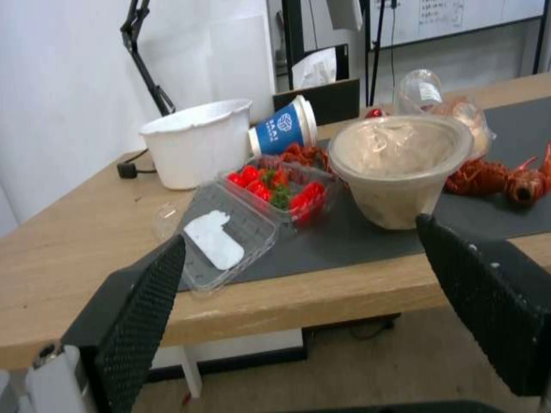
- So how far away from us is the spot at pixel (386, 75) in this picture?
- 2.711 m
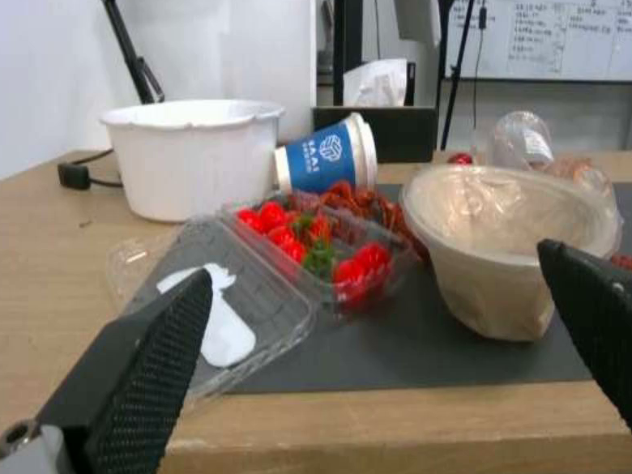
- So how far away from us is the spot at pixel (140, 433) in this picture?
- 0.082 m
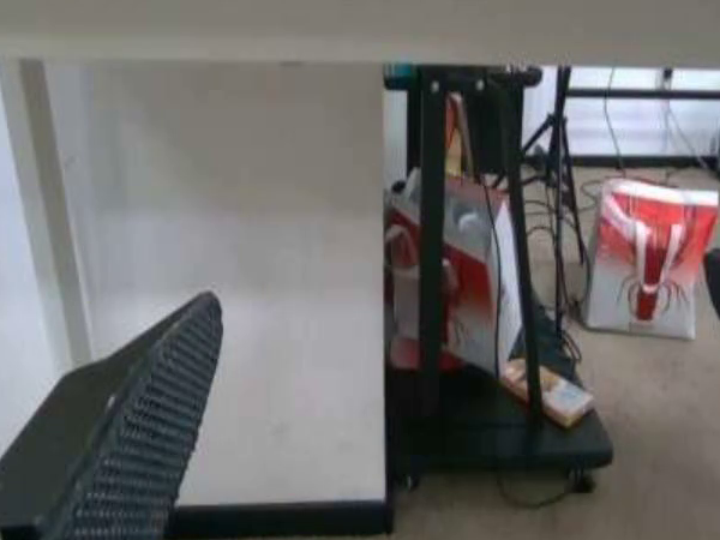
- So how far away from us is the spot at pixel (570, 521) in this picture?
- 0.989 m
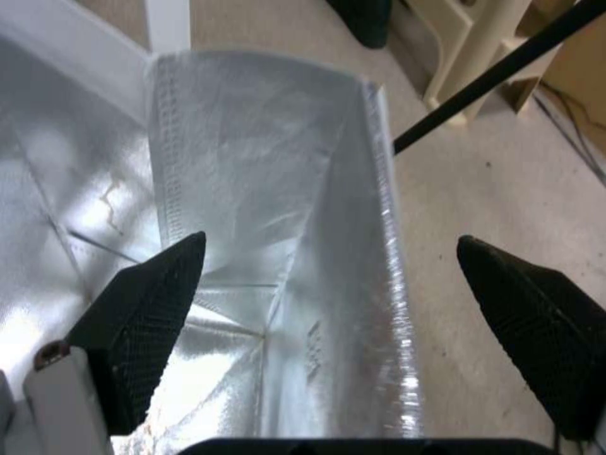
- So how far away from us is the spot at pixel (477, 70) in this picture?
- 0.593 m
